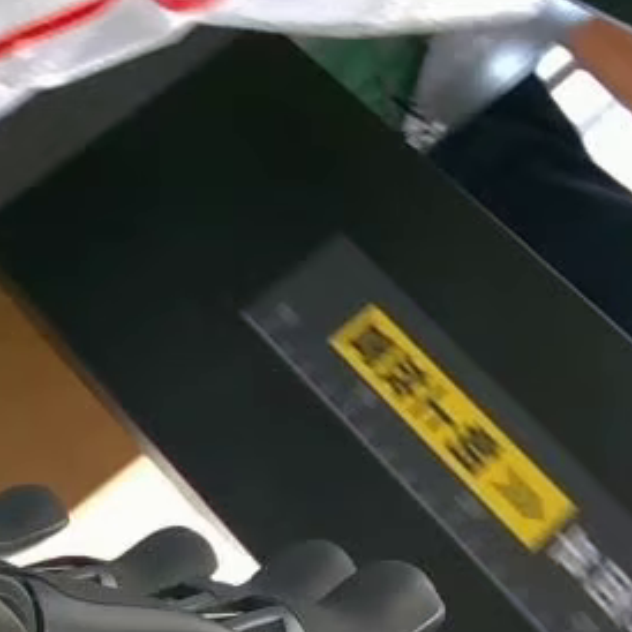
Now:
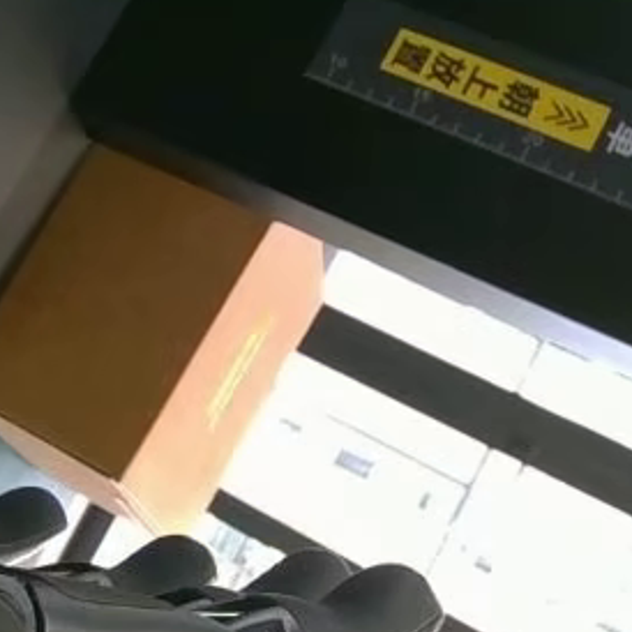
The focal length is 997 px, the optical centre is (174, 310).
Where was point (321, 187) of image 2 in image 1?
[207, 466]
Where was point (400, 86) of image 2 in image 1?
[343, 374]
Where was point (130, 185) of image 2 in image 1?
[11, 348]
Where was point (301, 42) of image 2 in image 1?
[252, 276]
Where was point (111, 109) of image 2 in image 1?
[11, 266]
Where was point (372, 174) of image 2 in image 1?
[269, 469]
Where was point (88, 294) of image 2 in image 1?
out of view
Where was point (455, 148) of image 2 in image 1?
[376, 479]
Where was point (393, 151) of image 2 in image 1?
[304, 451]
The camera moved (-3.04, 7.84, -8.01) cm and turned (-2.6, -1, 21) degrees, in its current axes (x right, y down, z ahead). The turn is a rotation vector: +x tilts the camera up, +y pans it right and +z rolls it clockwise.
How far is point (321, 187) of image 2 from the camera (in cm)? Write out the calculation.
Match in image 1: (207, 466)
Lens distortion: small
Without the rotation = (207, 466) rotated by (2.6, 1, -21) degrees = (269, 396)
Shift in y = 396 - 187 = 209 px
Pixels from centre = 396 - 310 = 86 px
Depth = (focal length · move down - pixels from centre · move ahead) / shift = (997 · 7.84 - 86 · (-8.01)) / 209 = (7816.48 - (-688.86)) / 209 = 8505.34 / 209 = 40.7 cm
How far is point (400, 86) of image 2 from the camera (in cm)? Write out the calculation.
Match in image 1: (343, 374)
Lens distortion: small
Without the rotation = (343, 374) rotated by (2.6, 1, -21) degrees = (364, 262)
Shift in y = 262 - 86 = 176 px
Pixels from centre = 262 - 310 = -48 px
Depth = (focal length · move down - pixels from centre · move ahead) / shift = (997 · 7.84 - (-48) · (-8.01)) / 176 = (7816.48 - 384.48) / 176 = 7432 / 176 = 42.2 cm
